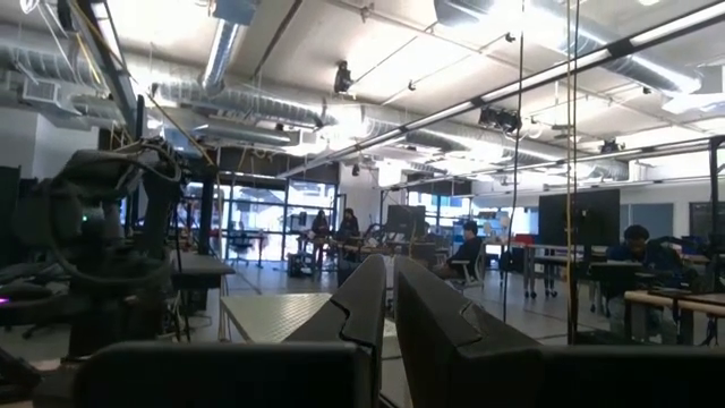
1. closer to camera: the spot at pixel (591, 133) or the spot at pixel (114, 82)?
The spot at pixel (114, 82)
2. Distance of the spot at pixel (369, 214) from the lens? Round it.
5.2 meters
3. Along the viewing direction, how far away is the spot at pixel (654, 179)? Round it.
4.8 meters
